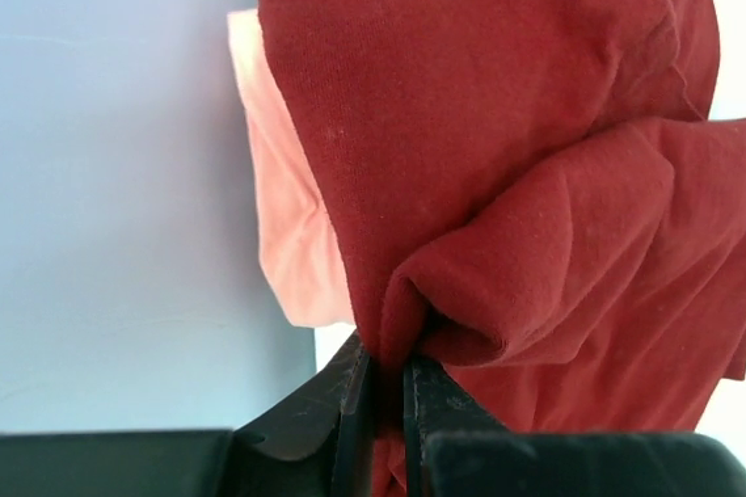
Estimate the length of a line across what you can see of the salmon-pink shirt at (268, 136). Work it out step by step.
Actual size ≈ 19.3 cm
Edge pixels: (236, 12), (318, 327)
Size in the image = √((318 − 236)² + (327 − 12)²) = 325 px
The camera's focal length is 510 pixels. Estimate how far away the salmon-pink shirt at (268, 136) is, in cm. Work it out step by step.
Distance from the camera = focal length × actual size / size in the image = 510 × 19.3 / 325 = 30.3 cm
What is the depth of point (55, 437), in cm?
3.4
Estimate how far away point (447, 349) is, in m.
0.119
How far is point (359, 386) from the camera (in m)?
0.094
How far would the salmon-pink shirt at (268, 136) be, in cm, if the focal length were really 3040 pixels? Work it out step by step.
Distance from the camera = focal length × actual size / size in the image = 3040 × 19.3 / 325 = 180.5 cm
